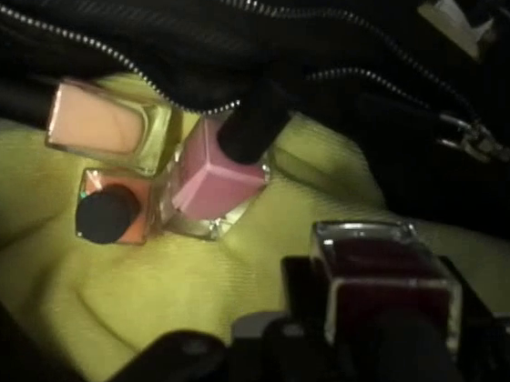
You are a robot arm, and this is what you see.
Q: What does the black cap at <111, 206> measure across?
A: 2.3 centimetres
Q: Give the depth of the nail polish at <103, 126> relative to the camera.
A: 24.7 centimetres
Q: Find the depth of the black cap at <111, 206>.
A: 22.6 centimetres
